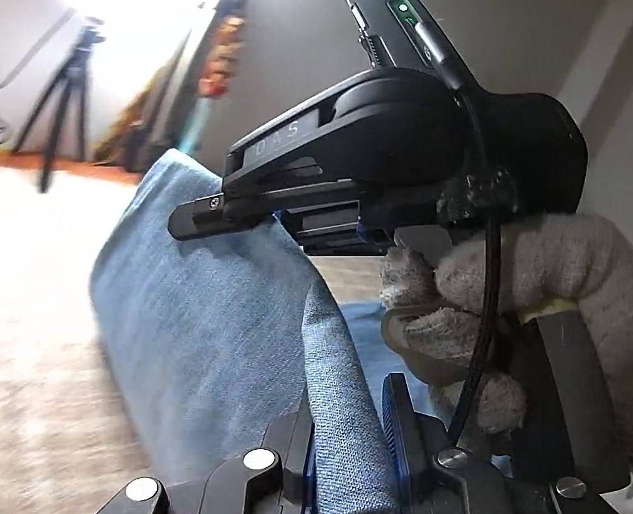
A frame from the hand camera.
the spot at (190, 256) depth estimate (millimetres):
173
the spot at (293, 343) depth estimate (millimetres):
136
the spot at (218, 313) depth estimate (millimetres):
154
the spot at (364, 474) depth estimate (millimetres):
77
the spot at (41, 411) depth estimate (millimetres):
211
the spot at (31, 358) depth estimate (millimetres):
241
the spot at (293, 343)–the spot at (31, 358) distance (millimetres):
250
